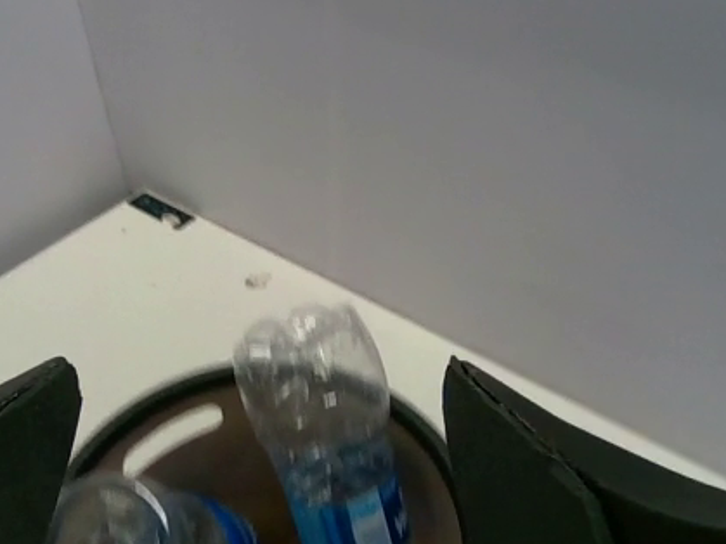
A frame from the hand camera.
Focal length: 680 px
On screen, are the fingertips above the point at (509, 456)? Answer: Yes.
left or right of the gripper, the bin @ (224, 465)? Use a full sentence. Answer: To center on the bin, the arm must translate left.
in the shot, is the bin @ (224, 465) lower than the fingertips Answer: Yes.
